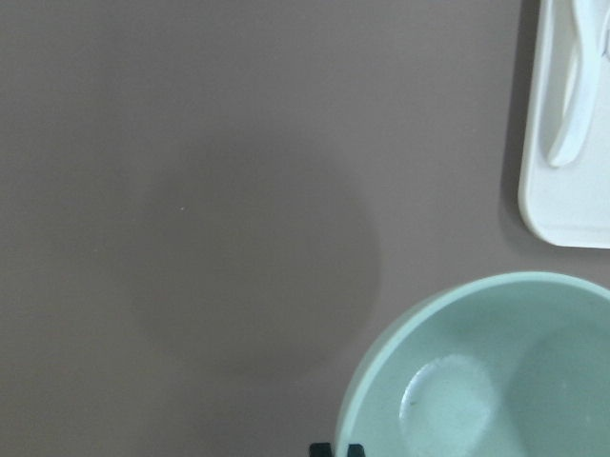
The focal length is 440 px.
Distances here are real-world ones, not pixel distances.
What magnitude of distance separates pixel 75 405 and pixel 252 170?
16.8cm

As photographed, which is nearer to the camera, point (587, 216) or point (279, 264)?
point (279, 264)

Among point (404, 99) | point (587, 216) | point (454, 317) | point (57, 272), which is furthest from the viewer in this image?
point (587, 216)

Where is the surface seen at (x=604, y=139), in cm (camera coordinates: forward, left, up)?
(30.4, -20.7, 6.3)

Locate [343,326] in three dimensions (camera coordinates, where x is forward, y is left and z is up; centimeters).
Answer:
(28.0, -2.4, -6.1)

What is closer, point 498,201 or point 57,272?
point 57,272

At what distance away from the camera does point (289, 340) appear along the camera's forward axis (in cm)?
27.4

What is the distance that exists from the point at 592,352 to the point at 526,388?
3.2cm

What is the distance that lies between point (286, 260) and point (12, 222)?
0.490ft

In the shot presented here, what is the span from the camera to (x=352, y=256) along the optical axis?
276mm

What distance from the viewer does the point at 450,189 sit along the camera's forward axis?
0.934 feet

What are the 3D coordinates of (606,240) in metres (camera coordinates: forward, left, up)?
(0.313, -0.214, -0.007)

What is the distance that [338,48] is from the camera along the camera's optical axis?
26.0 cm

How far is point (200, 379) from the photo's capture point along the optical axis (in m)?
0.265

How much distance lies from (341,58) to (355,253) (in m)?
0.118

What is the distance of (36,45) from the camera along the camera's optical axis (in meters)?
0.226

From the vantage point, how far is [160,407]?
263 millimetres

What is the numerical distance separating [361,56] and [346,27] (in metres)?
0.019

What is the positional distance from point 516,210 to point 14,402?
0.326m

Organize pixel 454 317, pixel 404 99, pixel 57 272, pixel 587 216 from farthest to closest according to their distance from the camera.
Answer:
pixel 587 216
pixel 404 99
pixel 57 272
pixel 454 317

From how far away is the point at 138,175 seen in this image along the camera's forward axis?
24.5 cm

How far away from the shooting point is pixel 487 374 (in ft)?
0.652

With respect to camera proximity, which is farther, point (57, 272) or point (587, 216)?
point (587, 216)
